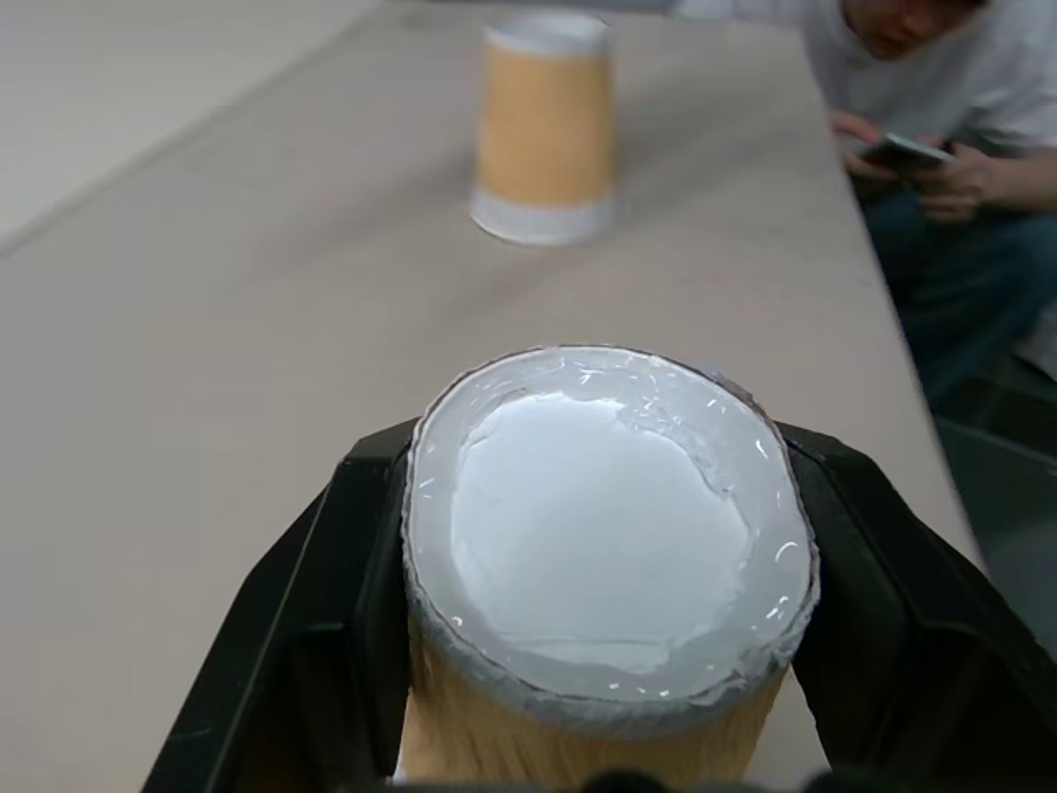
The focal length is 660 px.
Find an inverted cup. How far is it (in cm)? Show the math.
Position in the image: (544, 128)
Edges: (478, 124), (613, 132)
Size in the image = √((613 − 478)² + (132 − 124)²) = 135 px
Real size ≈ 6.0 cm
Distance = focal length × real size / size in the image = 660 × 6.0 / 135 = 29.3 cm
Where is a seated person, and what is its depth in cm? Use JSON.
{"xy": [935, 99], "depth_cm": 90.5}
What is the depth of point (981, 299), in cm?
88.9
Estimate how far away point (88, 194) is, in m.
0.328
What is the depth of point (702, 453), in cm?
7.5
